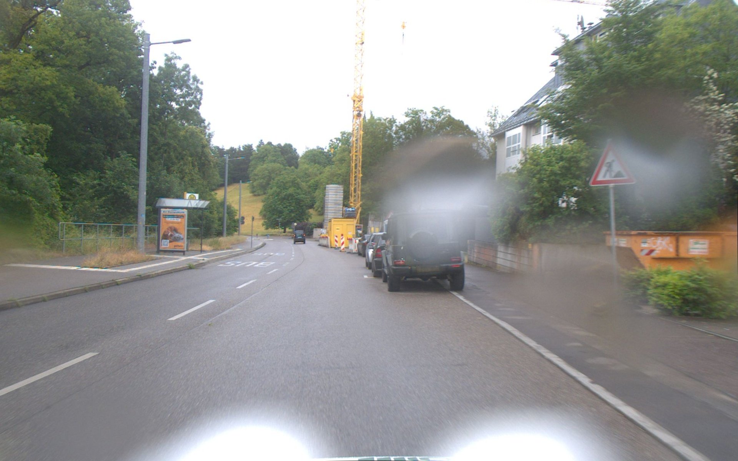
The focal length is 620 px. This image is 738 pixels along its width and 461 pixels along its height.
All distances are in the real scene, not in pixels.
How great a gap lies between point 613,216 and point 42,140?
2369 cm

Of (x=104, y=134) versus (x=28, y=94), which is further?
(x=104, y=134)

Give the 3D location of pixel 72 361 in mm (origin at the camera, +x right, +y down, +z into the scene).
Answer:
(-3585, 1526, 7365)

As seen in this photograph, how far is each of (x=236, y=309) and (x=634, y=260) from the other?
993cm

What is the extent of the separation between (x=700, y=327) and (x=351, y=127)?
6570 centimetres

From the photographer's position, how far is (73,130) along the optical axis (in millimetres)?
39842

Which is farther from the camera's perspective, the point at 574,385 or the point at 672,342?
the point at 672,342

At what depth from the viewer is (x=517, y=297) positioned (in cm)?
1436

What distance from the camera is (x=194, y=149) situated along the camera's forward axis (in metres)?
50.3

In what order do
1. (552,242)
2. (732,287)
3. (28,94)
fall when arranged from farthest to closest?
(28,94) > (552,242) > (732,287)

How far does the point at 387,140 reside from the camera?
254 feet

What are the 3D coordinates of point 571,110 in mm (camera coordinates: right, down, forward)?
(6267, -3544, 19772)

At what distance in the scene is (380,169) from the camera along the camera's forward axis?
77.7 m

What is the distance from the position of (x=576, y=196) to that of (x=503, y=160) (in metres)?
26.3

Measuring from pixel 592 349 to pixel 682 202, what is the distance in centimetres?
1343

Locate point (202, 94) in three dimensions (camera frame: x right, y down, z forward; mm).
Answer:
(-13974, -10222, 50236)

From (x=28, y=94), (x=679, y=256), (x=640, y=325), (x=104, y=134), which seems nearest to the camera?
(x=640, y=325)

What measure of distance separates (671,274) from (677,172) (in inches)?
333

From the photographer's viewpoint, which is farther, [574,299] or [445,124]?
[445,124]

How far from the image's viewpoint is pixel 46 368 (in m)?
7.03

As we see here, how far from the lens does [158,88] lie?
4589 cm

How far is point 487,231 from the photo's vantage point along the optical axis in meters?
26.3

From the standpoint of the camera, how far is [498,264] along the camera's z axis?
23.5 metres
